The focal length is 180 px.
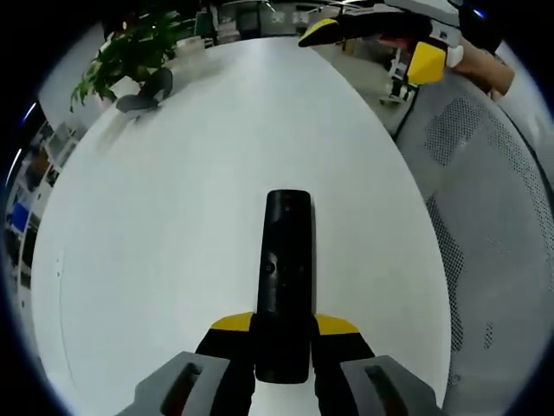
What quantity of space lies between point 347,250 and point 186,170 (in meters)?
0.193

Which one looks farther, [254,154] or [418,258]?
[254,154]

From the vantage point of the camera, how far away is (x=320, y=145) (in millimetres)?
199

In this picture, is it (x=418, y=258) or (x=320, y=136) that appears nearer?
(x=418, y=258)

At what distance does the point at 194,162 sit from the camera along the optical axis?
0.191 meters

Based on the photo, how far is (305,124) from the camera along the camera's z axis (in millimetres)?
218

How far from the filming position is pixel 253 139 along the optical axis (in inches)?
8.05

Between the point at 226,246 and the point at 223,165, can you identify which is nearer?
the point at 226,246

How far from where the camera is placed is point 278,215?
0.132 metres

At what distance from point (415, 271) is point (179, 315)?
211 mm

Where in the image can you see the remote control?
(285, 269)

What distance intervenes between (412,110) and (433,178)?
10.8 cm

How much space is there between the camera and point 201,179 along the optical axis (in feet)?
0.587

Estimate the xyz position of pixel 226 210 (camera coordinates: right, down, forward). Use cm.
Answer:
(-5.6, -1.2, 16.2)

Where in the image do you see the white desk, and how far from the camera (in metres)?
(173,217), 0.160 metres

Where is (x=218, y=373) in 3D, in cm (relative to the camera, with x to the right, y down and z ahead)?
(-2.5, 5.6, 4.8)

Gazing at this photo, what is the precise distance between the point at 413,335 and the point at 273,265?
138mm

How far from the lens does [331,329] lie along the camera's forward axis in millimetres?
83

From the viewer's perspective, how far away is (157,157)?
0.664 ft
